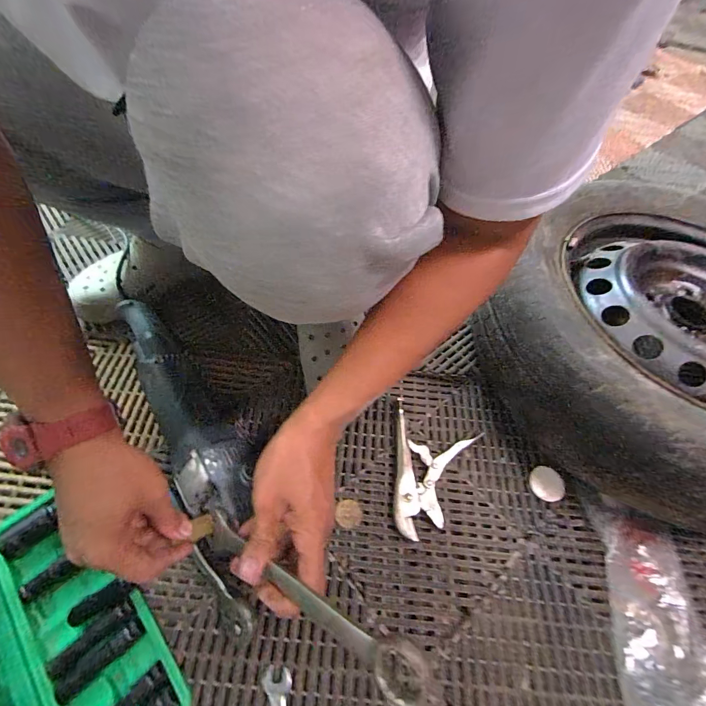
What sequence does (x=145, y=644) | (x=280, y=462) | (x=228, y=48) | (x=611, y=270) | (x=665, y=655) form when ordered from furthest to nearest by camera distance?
(x=611, y=270) → (x=665, y=655) → (x=145, y=644) → (x=280, y=462) → (x=228, y=48)

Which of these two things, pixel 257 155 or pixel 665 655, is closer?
pixel 257 155

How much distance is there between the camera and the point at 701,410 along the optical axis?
0.378 m

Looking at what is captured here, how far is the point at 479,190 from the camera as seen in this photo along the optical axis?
8.70 inches

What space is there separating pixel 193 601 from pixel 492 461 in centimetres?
41.9

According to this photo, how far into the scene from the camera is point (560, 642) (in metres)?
0.396

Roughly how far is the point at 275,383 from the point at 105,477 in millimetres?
283

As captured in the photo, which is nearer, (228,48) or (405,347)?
(228,48)

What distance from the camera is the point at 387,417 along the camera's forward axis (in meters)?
0.531

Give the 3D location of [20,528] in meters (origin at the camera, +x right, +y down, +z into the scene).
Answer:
(-0.375, 0.198, 0.381)

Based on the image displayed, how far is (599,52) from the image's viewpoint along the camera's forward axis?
15.5 cm

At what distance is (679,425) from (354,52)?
0.436 metres

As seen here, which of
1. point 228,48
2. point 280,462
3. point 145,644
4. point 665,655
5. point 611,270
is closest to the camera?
point 228,48

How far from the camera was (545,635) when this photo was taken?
40.0 centimetres

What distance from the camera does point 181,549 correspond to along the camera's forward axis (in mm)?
329

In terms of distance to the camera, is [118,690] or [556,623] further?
[556,623]

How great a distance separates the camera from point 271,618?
1.278 feet

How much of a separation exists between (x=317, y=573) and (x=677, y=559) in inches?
19.34

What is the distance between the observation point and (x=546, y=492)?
0.486 meters

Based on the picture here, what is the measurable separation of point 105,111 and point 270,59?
1.512 feet

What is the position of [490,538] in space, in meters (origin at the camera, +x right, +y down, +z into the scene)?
(0.179, 0.242, 0.457)

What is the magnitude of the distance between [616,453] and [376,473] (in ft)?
0.925

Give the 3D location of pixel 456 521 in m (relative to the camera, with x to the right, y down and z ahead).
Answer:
(0.137, 0.224, 0.462)
